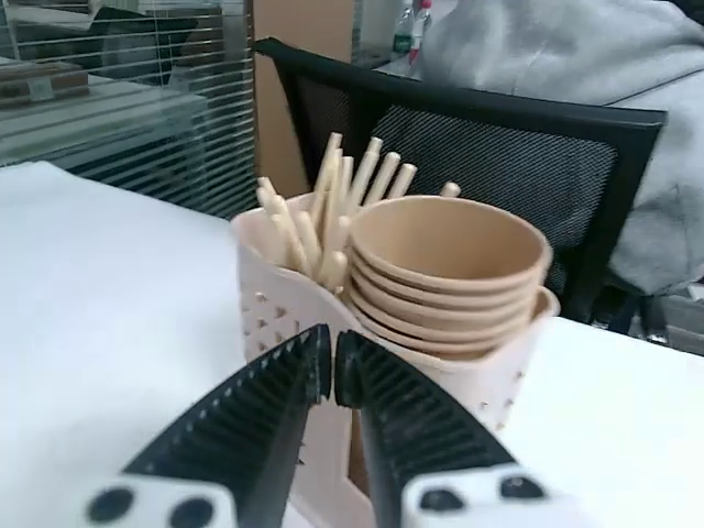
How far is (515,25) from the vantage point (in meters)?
0.571

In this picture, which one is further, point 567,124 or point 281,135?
point 281,135

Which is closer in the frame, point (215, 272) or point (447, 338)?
point (447, 338)

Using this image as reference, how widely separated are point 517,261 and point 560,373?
224mm

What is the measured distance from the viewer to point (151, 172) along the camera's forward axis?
902 millimetres

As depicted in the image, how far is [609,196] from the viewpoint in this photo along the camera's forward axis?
0.447m

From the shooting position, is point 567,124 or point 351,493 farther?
point 567,124

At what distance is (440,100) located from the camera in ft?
1.560

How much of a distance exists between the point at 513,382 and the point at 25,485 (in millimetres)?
279

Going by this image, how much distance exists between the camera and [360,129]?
0.564m

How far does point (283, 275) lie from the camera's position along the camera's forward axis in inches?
8.75

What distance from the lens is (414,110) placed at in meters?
0.503

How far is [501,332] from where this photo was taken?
0.185 meters

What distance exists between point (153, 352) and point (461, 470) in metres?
0.354

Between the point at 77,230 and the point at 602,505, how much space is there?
0.541 metres

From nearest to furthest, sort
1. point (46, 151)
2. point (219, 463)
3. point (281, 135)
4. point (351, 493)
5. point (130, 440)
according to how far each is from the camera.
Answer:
1. point (219, 463)
2. point (351, 493)
3. point (130, 440)
4. point (46, 151)
5. point (281, 135)

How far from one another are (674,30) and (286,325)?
1.824ft

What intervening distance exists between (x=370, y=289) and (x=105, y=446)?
230 mm

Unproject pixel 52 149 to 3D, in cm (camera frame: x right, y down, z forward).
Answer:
(-44.7, -16.2, 76.1)

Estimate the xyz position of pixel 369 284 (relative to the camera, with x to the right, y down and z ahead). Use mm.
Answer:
(9, 11, 190)

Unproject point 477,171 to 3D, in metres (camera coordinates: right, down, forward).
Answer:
(0.132, -0.085, 0.502)

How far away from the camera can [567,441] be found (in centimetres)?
33.4

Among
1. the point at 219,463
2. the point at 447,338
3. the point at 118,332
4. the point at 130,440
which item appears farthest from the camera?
the point at 118,332
